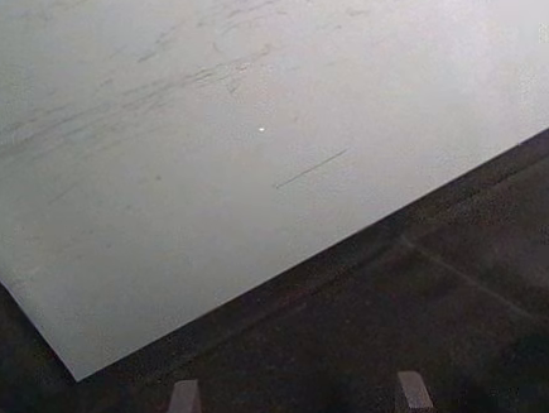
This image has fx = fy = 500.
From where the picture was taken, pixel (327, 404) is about 31.3 centimeters away.
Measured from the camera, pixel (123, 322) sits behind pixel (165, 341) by 32.4 centimeters.
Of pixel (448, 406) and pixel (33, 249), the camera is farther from pixel (33, 249).
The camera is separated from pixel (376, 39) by 73.8 centimeters.
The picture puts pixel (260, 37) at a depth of 67.9 centimeters.
